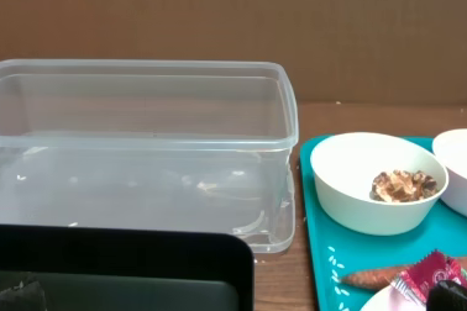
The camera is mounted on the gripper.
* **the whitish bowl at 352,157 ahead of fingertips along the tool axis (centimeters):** 29.4
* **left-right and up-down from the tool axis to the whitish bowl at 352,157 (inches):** right: 4.5, then down: 4.3
